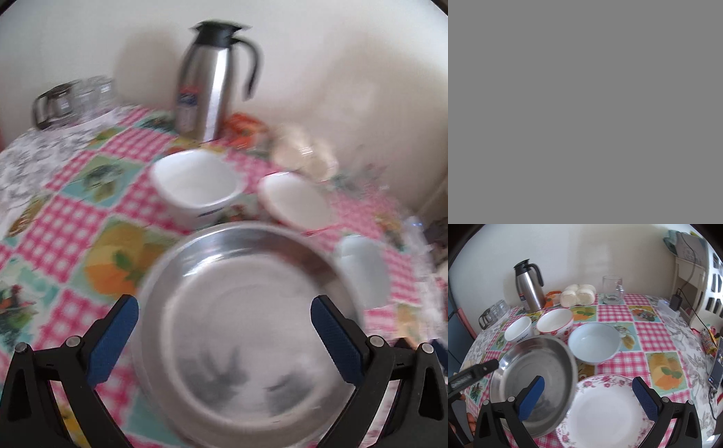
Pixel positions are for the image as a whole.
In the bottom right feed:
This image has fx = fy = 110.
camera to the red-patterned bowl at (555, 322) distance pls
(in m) Roughly 0.337 m.
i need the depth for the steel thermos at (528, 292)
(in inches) 15.6 in.
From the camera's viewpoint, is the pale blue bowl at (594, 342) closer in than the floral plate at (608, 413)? No
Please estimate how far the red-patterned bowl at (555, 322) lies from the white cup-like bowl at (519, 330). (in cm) Approximately 15.5 cm.
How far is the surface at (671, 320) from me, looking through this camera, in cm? Roughly 32.3 cm.
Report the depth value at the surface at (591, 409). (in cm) I'd estimate 17.9 cm.
